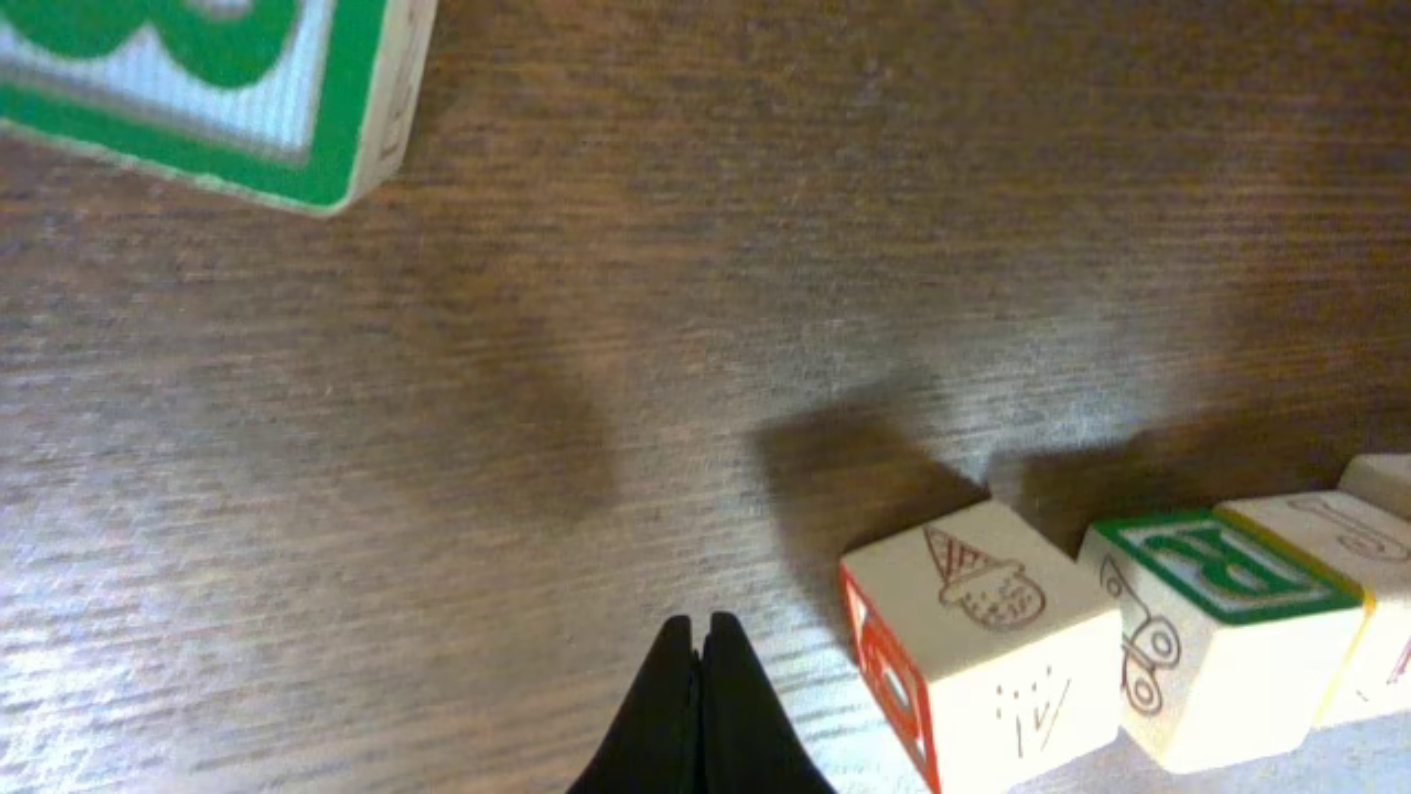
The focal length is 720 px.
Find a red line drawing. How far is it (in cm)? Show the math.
Location: (993, 592)
Edge pixels: (937, 568), (1041, 611)
Size in pixels = √((1041 - 937)² + (611 - 568)²) = 113 px
Actual size ≈ 1.6 cm
Depth = focal length · actual size / size in pixels = 720 · 1.6 / 113 = 10.2 cm
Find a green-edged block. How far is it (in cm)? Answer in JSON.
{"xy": [243, 95], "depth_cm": 5.2}
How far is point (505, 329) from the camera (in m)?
0.09
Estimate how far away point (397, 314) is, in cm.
9.0
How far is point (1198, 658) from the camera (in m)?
0.11
